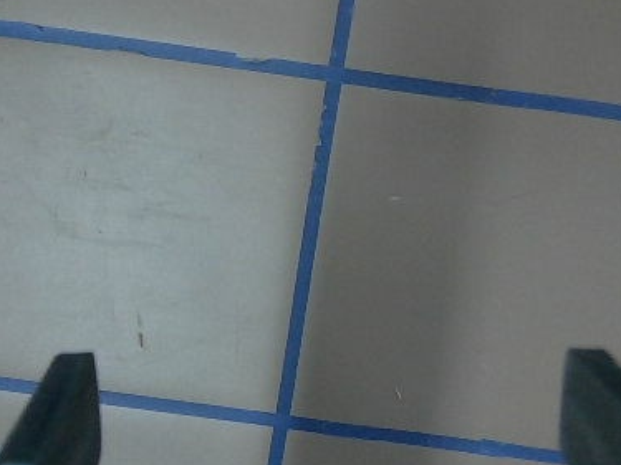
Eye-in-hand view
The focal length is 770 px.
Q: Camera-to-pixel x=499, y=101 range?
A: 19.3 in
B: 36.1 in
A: A
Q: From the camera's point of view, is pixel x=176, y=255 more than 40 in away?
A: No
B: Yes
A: A
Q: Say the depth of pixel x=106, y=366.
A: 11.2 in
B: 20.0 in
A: B
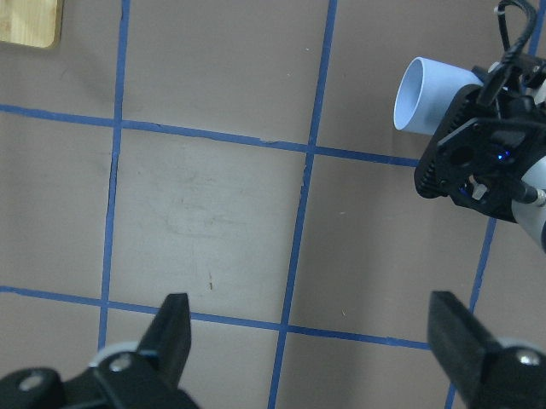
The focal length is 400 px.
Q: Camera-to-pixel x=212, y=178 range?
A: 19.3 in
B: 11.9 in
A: A
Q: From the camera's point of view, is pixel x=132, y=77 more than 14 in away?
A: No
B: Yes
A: B
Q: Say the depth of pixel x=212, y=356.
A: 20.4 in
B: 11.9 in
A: A
